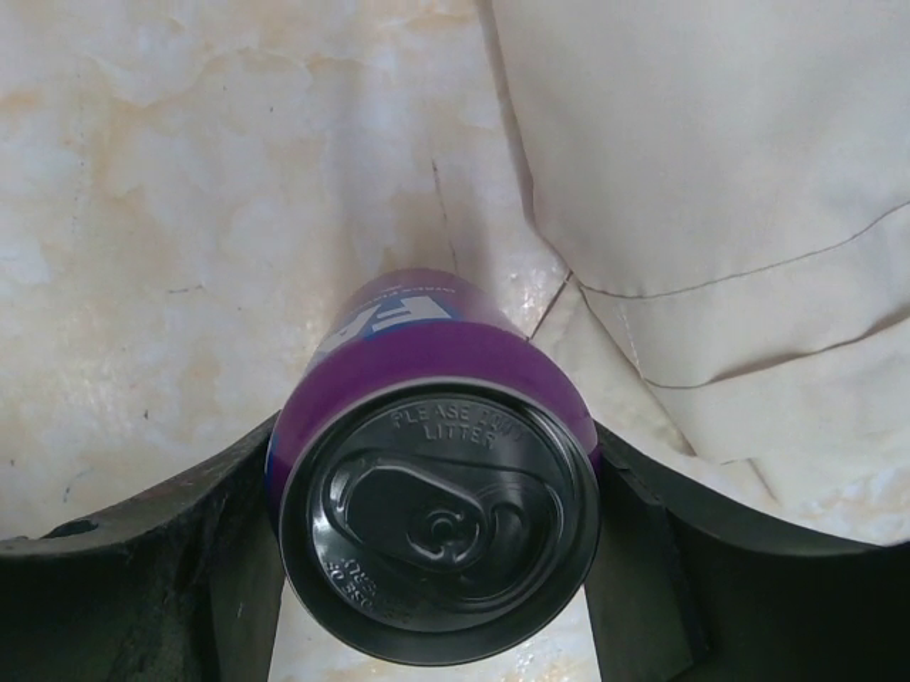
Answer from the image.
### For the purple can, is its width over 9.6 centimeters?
no

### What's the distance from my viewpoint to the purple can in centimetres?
Close to 9.1 centimeters.

